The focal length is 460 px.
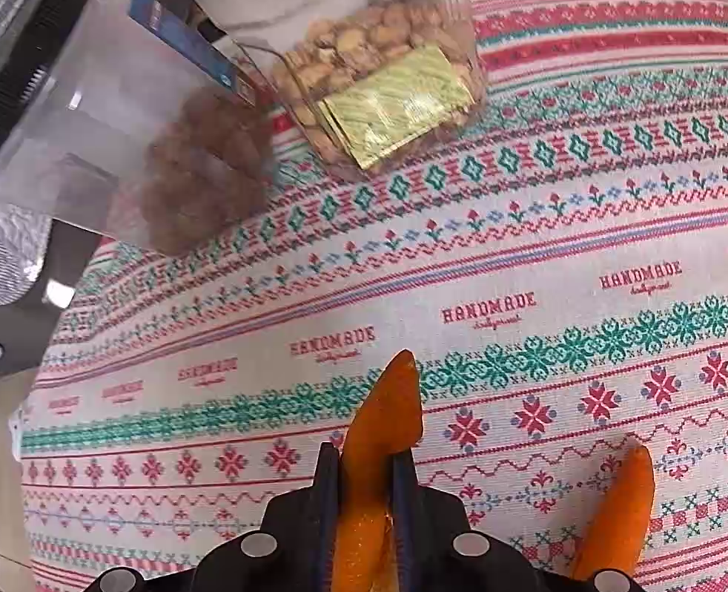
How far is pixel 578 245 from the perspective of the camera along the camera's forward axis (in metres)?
0.19

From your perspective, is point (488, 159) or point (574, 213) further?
point (488, 159)

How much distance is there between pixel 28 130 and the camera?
5.19 inches

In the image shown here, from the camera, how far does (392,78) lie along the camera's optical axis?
188 mm

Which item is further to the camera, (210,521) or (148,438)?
(148,438)

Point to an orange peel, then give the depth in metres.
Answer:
(379, 441), 0.107 metres

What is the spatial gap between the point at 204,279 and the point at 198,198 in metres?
0.05

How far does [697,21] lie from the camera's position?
0.19 meters

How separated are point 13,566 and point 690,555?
1.05 metres

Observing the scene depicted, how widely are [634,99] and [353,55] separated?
0.15 meters

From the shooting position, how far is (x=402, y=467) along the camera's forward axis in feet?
0.33

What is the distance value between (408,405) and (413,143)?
0.467 feet

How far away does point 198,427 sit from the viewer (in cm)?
22.1

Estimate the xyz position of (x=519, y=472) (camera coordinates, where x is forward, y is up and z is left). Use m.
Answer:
(0.169, -0.071, -0.064)

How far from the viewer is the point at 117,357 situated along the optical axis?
10.38 inches

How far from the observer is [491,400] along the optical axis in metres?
0.18

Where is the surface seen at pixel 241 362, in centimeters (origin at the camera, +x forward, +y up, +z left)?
(22.3, -3.3, 6.2)

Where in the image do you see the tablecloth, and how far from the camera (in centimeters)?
(628,196), 18.2 centimeters

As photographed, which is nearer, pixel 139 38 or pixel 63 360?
pixel 139 38
